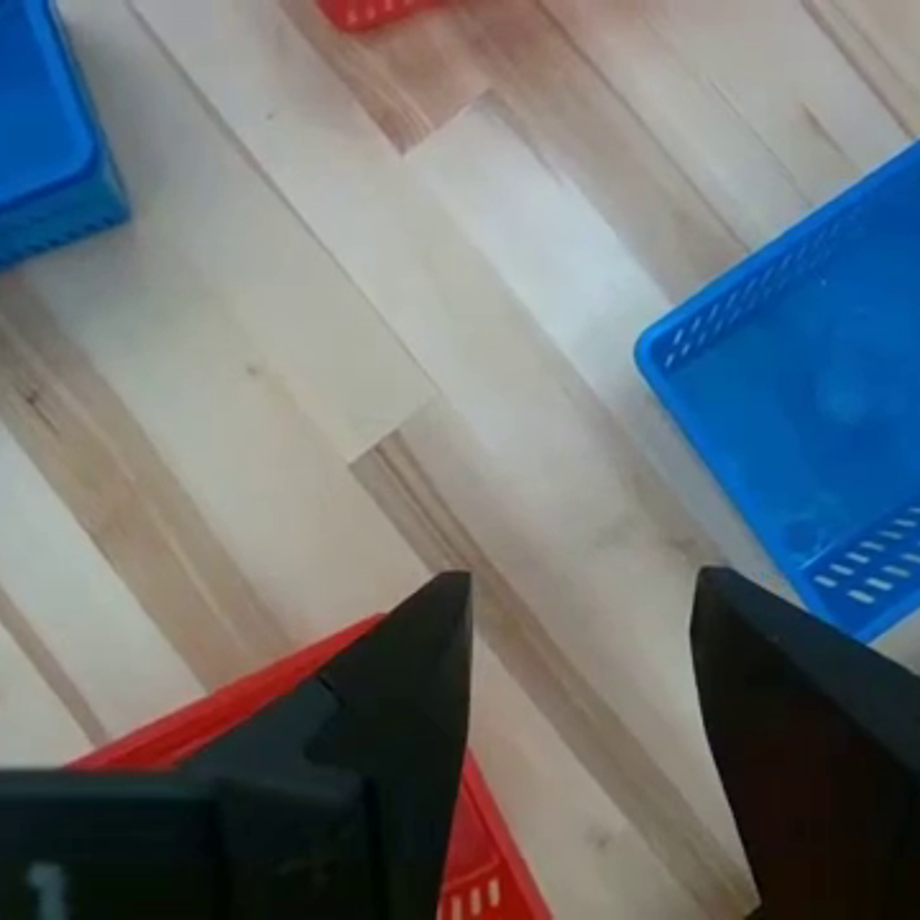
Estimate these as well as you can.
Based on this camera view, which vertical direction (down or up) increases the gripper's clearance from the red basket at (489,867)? Up.
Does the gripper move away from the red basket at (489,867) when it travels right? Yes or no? Yes.
